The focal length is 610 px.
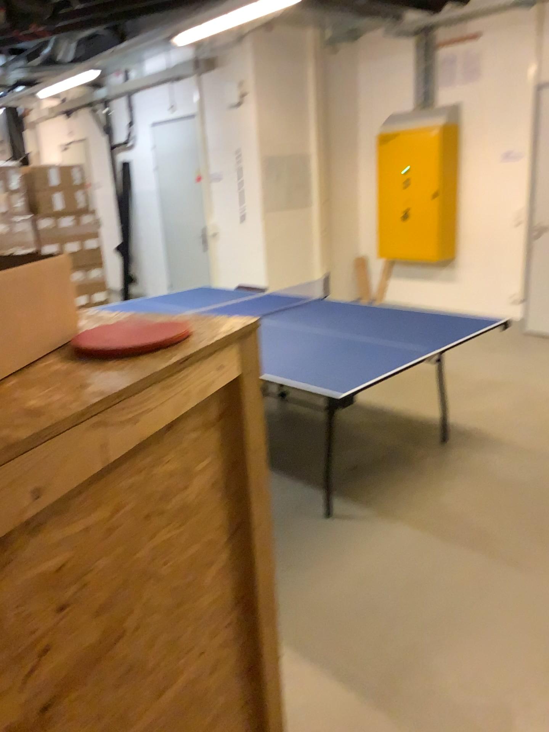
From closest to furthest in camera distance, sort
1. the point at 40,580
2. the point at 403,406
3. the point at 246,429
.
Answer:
the point at 40,580 → the point at 246,429 → the point at 403,406

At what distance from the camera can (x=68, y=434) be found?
0.60 m

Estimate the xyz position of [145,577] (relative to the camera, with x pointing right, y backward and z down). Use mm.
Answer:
(-156, -747, 269)

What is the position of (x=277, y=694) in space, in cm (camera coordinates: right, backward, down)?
(1, -112, 62)

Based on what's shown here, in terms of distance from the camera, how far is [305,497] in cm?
312

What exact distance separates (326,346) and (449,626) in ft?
4.54

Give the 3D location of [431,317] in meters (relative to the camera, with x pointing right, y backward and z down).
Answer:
(0.92, -3.54, -0.24)

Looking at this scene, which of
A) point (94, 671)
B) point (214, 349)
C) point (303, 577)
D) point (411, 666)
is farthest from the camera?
point (303, 577)

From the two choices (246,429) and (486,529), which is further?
(486,529)

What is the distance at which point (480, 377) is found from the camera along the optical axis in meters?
4.56

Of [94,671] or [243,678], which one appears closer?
[94,671]

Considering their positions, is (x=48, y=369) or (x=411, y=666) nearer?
(x=48, y=369)

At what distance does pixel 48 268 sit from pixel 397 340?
254 cm

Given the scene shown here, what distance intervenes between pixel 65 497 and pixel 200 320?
0.33 meters

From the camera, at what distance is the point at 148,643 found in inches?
30.1

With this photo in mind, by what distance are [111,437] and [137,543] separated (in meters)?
0.16

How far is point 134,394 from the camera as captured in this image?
675 mm

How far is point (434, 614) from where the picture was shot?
226 centimetres

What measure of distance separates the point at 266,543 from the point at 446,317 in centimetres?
273

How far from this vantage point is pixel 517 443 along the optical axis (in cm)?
350

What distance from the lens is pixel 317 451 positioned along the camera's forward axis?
143 inches

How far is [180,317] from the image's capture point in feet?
2.86

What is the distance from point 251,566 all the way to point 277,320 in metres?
2.54
